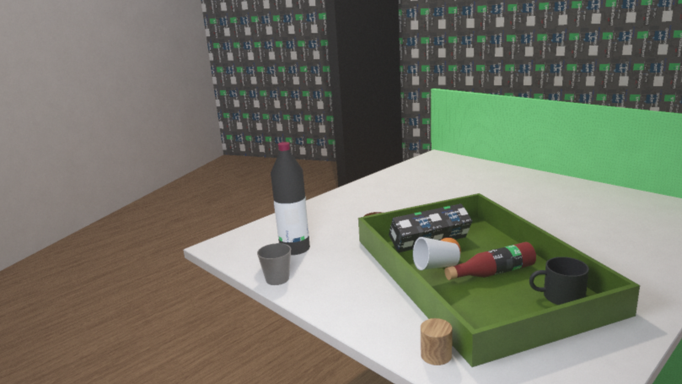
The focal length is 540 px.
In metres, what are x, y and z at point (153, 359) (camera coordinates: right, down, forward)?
(-0.829, 0.739, 2.392)

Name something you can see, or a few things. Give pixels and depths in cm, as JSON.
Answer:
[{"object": "box", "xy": [429, 226], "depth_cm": 144.3}, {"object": "bottle", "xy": [495, 262], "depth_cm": 128.7}, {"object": "cup", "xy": [275, 267], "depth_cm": 132.4}]

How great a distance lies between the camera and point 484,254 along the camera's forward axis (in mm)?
1298

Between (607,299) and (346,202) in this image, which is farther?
(346,202)

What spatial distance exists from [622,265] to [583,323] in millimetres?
332

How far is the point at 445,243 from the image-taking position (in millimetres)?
1273

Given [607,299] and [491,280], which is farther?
[491,280]

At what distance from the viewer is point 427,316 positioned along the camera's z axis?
1.175 metres

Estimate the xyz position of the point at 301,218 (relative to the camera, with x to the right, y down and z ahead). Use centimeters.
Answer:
(-10.9, 7.2, 147.2)

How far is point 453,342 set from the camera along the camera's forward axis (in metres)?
1.073

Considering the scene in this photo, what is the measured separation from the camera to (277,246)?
1390 mm

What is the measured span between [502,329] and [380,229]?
59.0 cm

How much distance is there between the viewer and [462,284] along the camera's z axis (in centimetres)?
128.9

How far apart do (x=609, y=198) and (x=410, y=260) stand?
76.3cm

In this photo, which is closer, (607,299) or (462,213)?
(607,299)

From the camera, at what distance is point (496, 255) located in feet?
4.254

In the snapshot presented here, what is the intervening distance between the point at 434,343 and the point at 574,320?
0.299 metres

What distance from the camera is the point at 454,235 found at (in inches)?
58.81
